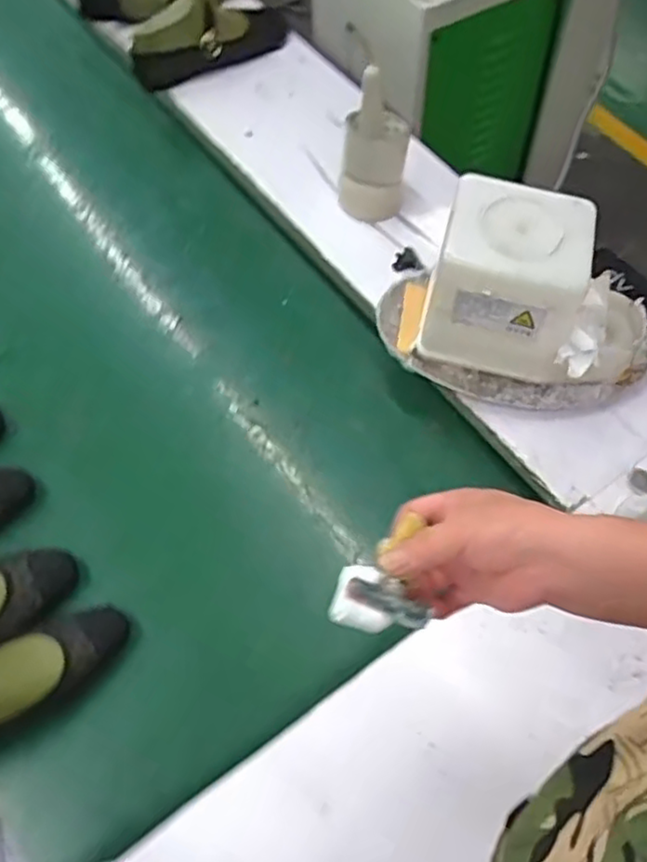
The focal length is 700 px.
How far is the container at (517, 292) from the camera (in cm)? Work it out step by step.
Edges: (531, 187), (487, 373)
True size ≈ 21.3 cm
Size in the image = √((531 − 487)² + (373 − 187)²) = 191 px
Distance from the camera = focal length × true size / size in the image = 700 × 21.3 / 191 = 78.1 cm
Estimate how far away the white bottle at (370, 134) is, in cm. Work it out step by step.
Edges: (377, 67), (358, 221)
True size ≈ 20.0 cm
Size in the image = √((377 − 358)² + (221 − 67)²) = 155 px
Distance from the camera = focal length × true size / size in the image = 700 × 20.0 / 155 = 90.3 cm
